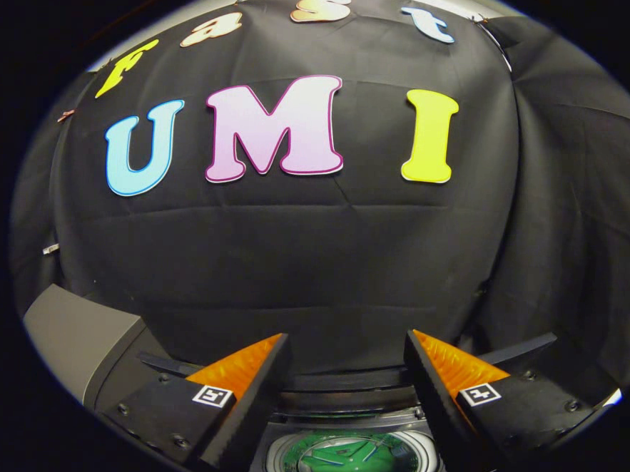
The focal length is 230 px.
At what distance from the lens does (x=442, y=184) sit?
1.779 ft

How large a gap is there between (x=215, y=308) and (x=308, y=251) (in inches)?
14.22

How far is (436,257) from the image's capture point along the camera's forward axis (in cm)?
59.7

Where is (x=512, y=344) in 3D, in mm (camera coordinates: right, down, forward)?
(630, 403, 473)

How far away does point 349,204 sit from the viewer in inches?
22.30

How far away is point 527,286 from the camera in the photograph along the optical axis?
1.542ft

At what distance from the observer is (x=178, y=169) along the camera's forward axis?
1.772 feet

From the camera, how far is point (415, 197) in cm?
55.5

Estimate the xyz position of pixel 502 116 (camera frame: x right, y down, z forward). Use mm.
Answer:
(552, -450, 451)

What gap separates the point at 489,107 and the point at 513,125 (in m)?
0.110

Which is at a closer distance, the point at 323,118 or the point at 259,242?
the point at 323,118

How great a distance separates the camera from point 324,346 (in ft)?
2.221

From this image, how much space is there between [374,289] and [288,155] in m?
0.467

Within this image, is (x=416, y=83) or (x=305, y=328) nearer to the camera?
(x=416, y=83)

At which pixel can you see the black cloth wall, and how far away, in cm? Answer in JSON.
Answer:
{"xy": [317, 268], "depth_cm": 60.8}

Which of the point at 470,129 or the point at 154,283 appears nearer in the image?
the point at 470,129

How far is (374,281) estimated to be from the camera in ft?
2.021

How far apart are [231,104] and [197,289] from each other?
0.599 m
